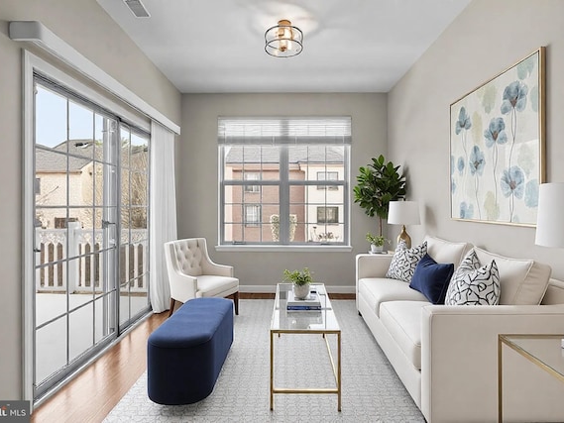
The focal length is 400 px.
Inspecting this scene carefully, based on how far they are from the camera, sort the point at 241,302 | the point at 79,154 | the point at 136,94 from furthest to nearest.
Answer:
the point at 241,302, the point at 136,94, the point at 79,154

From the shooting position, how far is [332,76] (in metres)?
4.87

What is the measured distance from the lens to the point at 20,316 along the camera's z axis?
225cm

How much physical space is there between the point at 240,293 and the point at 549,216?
4.33m

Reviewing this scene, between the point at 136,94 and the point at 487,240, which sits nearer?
the point at 487,240

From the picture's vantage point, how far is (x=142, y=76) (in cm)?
405

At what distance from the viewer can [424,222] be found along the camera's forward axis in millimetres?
4322

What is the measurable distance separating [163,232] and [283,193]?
187cm

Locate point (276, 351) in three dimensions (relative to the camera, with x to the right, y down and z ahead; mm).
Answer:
(-50, 1157, 3330)

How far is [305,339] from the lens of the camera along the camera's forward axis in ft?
11.8

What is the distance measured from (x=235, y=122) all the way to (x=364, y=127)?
1.79 m

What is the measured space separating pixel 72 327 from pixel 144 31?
2.58 meters

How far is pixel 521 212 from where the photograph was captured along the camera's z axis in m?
2.53

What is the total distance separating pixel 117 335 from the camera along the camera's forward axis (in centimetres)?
366

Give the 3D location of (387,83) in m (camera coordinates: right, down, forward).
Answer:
(1.35, -1.64, 5.18)

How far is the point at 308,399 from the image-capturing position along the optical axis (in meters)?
2.52

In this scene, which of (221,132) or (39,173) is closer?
(39,173)

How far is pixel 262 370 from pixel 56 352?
1425 mm

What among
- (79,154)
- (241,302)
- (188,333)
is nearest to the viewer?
(188,333)

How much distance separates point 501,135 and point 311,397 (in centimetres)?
217

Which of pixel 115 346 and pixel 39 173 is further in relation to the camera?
pixel 115 346

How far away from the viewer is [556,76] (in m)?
2.26

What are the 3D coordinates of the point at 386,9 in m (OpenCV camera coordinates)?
(0.84, -1.63, 3.25)
